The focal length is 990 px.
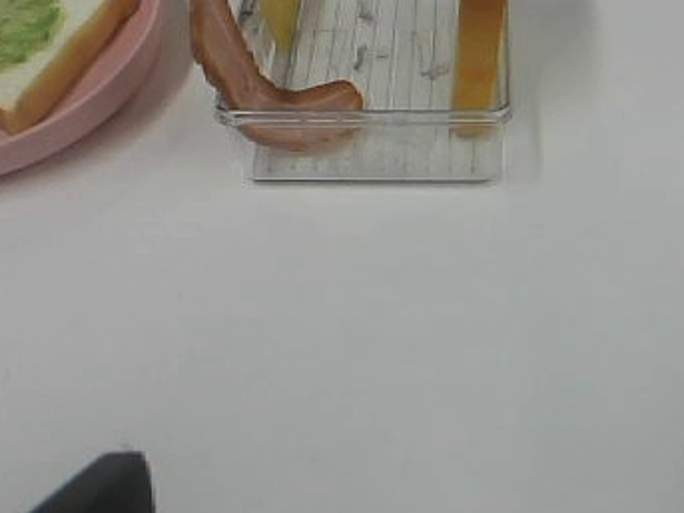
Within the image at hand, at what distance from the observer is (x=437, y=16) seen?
553 millimetres

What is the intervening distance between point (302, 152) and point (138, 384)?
0.133 m

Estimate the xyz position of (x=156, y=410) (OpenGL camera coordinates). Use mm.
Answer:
(-74, -62, -411)

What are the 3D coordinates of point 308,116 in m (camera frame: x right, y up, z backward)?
(-0.015, 0.063, -0.453)

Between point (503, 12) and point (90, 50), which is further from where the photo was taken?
point (90, 50)

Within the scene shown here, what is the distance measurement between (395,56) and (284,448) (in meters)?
0.236

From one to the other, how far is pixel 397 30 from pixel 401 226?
14.1cm

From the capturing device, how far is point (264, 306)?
1.440ft

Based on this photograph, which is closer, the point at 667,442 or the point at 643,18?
the point at 667,442

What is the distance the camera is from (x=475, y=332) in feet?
1.372

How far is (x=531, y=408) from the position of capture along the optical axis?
1.288 feet

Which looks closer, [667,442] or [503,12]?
[667,442]

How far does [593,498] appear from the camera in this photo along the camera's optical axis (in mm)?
366

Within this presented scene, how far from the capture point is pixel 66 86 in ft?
1.733

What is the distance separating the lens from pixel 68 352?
0.434m

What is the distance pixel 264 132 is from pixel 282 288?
7.4 centimetres

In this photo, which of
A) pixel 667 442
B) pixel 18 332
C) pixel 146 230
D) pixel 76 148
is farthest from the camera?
pixel 76 148

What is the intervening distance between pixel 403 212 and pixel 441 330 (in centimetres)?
7.0

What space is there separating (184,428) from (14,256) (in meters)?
0.128

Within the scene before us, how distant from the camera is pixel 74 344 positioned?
1.431ft

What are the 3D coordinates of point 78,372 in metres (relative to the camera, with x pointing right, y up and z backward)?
(-0.108, -0.048, -0.427)

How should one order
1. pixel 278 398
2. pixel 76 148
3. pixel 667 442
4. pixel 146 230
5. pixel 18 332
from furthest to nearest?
pixel 76 148, pixel 146 230, pixel 18 332, pixel 278 398, pixel 667 442

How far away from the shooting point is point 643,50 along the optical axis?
1.703 ft
